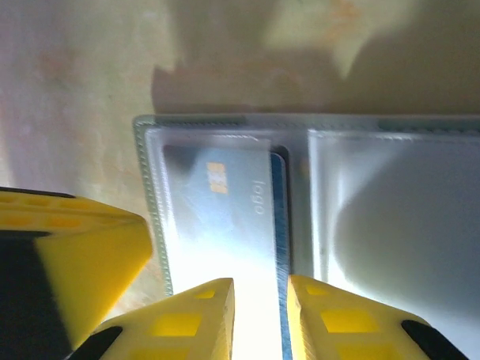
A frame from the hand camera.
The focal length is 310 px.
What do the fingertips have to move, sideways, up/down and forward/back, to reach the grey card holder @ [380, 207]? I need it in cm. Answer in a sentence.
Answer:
The grey card holder is 3.2 cm right, 2.8 cm up and 0.3 cm forward.
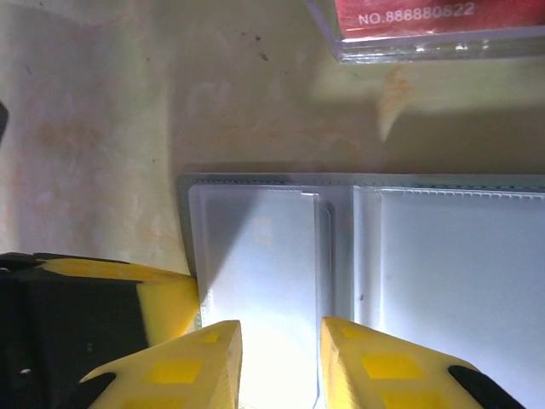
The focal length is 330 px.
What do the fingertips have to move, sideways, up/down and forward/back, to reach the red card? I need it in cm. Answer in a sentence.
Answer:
The red card is 2.2 cm right, 8.0 cm up and 3.2 cm forward.
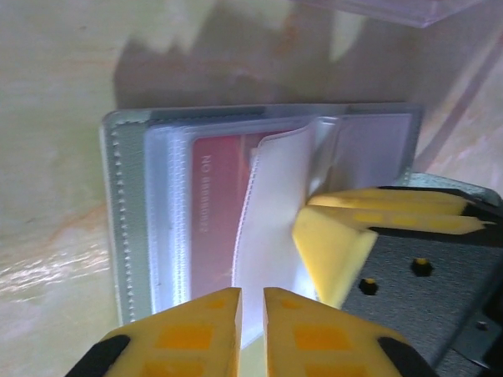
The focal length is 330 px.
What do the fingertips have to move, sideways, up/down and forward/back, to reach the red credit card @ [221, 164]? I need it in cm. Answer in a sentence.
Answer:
The red credit card @ [221, 164] is 1.1 cm left, 2.3 cm up and 3.1 cm forward.
